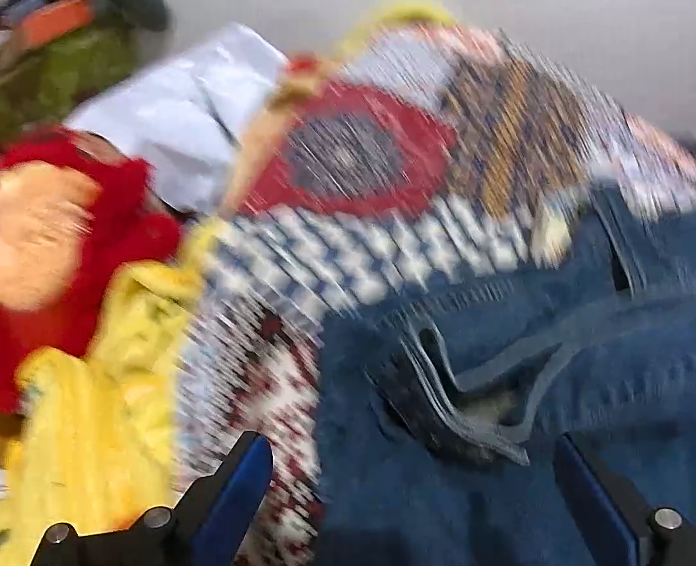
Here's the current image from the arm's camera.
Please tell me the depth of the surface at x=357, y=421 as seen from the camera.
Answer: 7.3 in
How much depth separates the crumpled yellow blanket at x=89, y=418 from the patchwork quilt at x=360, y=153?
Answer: 7.4 in
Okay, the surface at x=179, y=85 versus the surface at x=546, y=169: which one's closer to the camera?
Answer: the surface at x=546, y=169
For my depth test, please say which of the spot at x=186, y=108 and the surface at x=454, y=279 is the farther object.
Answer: the spot at x=186, y=108
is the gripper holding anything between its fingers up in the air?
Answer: no, it isn't
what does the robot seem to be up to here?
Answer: handling clothes or laundry
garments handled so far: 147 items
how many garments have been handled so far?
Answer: 147 items have been handled so far.
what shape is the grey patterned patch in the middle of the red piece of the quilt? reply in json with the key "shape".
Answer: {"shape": "round"}
